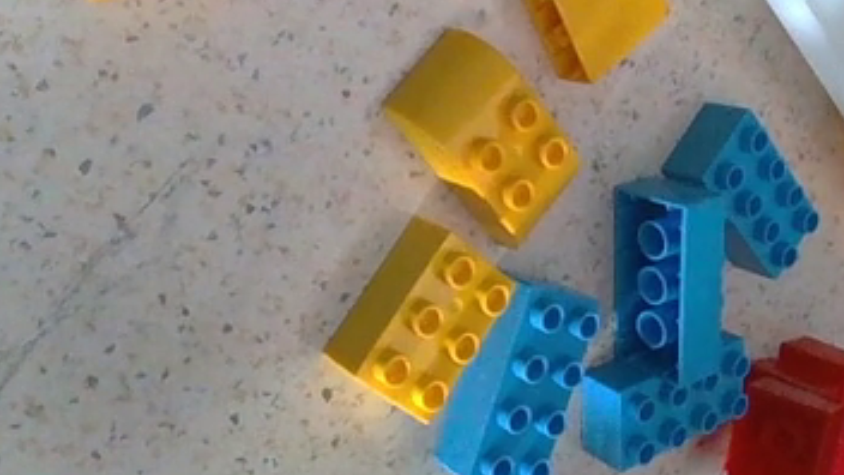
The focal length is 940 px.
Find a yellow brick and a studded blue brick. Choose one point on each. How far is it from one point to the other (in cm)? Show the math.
Yellow brick: pixel (435, 298), depth: about 25.8 cm
Studded blue brick: pixel (727, 157), depth: about 31.5 cm
Offset across the image: about 10.7 cm
Depth offset = 31.5 - 25.8 = 5.7 cm
Straight-line distance = sqrt(offset across the image^2 + depth offset^2) = sqrt(10.7^2 + 5.7^2) = 12.1 cm
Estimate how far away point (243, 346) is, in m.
0.249
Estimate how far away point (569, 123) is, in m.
0.298
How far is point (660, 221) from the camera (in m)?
0.307
